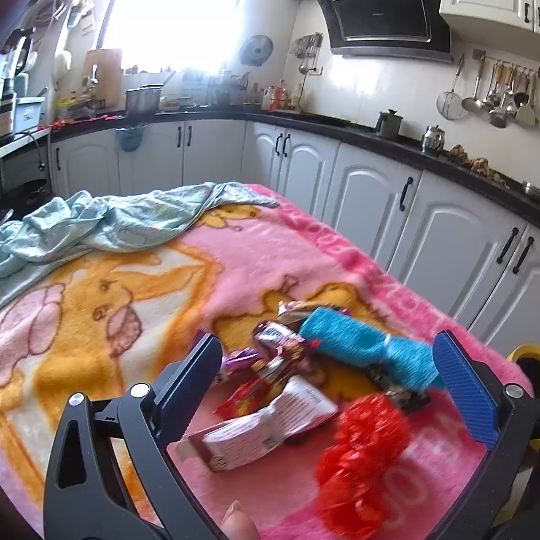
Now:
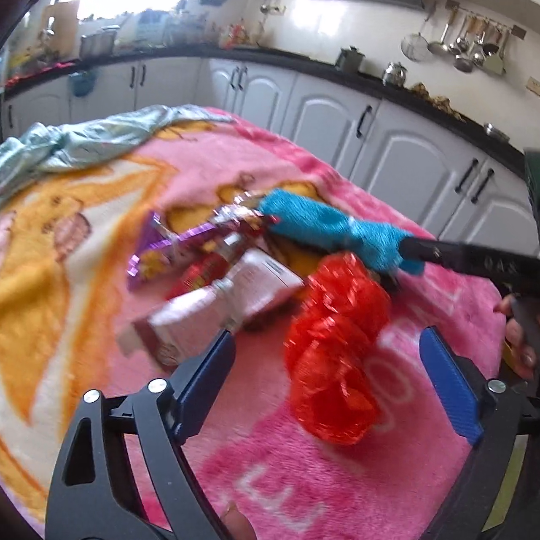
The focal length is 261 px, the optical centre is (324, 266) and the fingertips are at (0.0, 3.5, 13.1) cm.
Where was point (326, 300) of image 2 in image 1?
[352, 439]
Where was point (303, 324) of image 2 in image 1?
[332, 454]
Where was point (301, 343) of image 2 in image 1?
[328, 469]
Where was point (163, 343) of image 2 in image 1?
[214, 455]
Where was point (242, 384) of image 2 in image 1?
[278, 485]
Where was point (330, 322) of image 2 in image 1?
[354, 456]
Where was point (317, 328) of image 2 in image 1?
[343, 458]
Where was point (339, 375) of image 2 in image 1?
[356, 496]
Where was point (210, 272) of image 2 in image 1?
[255, 395]
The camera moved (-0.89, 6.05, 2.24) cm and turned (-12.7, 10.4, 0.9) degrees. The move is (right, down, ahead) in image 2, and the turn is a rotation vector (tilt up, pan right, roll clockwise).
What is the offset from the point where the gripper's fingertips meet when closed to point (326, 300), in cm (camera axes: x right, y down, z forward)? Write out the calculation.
Same point in image 1: (352, 439)
Lens distortion: too large to triangulate
Estimated depth ~ 14.6 cm
Right of the camera = (x - centre x) * depth / focal length = (326 - 324) * 14.6 / 261 = 0.1 cm
Down from the camera = (y - centre y) * depth / focal length = (300 - 266) * 14.6 / 261 = 1.9 cm
From the fingertips = (right, down, depth) - fingertips = (0.1, 1.9, 14.6) - (0.0, 3.5, 13.1) = (0.1, -1.6, 1.5) cm
Would closing now pinch that exact spot? no
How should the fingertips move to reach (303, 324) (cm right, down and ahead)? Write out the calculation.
Same point in image 1: (332, 454)
Lens distortion: too large to triangulate
Estimated depth ~ 13.9 cm
Right of the camera = (x - centre x) * depth / focal length = (303 - 324) * 13.9 / 261 = -1.1 cm
Down from the camera = (y - centre y) * depth / focal length = (324 - 266) * 13.9 / 261 = 3.1 cm
From the fingertips = (right, down, depth) - fingertips = (-1.1, 3.1, 13.9) - (0.0, 3.5, 13.1) = (-1.1, -0.4, 0.8) cm
Would closing now pinch that exact spot? maybe
